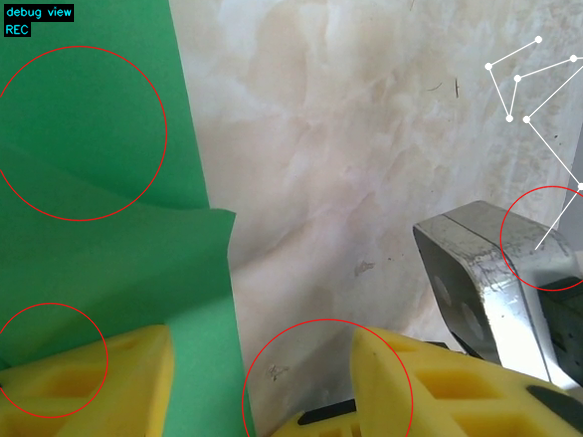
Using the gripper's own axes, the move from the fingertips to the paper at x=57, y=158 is 0.04 meters left, 0.05 meters up and 0.00 meters back.
